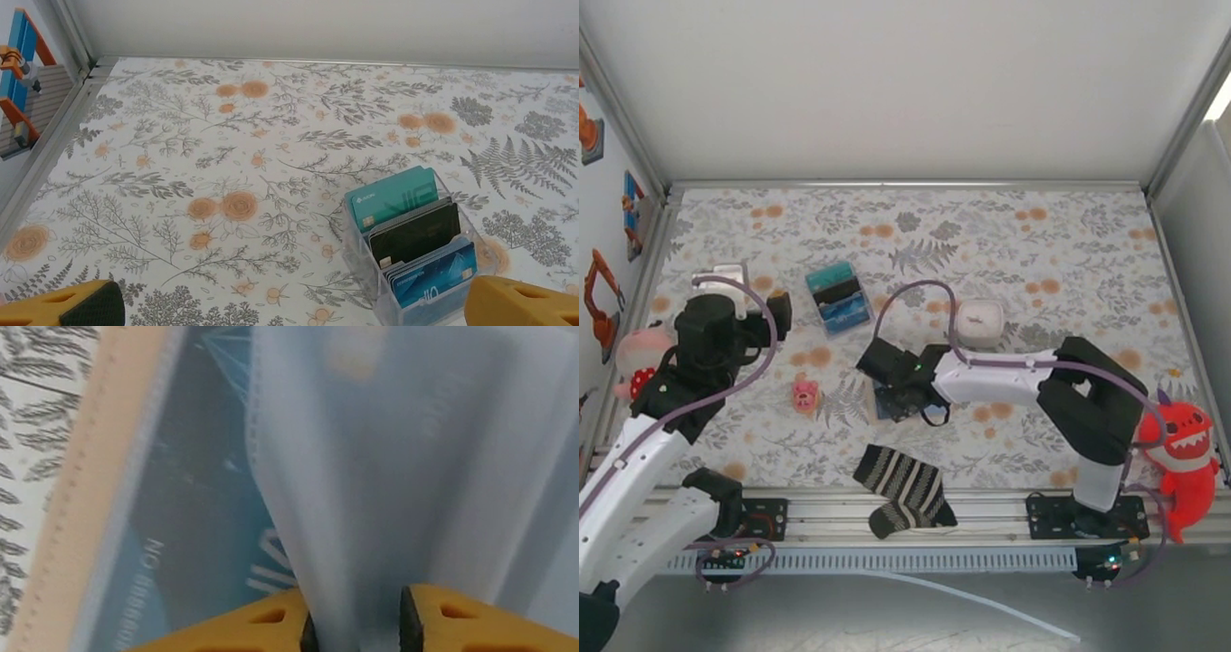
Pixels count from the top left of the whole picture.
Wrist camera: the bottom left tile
left shift needed to align gripper with the card holder at x=82, y=449?
Yes.

How far must the jaws travel forward to reach the level of the card holder at x=82, y=449?
Around 19 mm.

